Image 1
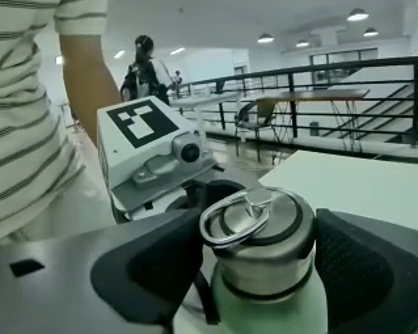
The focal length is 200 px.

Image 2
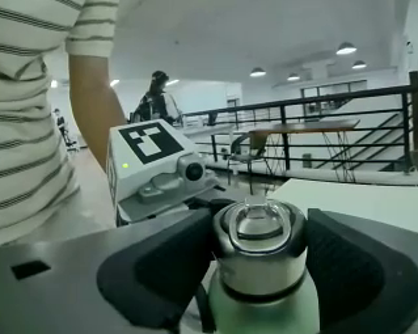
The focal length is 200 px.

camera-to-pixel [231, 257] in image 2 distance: 3.7 inches
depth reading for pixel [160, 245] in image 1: 3.6 inches
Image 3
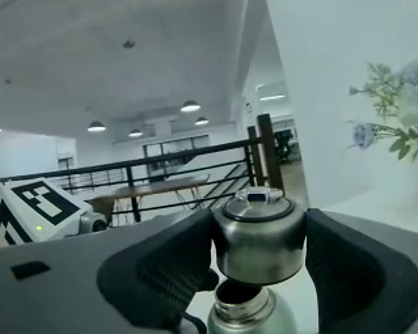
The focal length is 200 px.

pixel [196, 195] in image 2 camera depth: 7.9 inches
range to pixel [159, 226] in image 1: 3.8 inches
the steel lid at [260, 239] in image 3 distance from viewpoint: 4.0 inches
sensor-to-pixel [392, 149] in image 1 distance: 58.6 inches
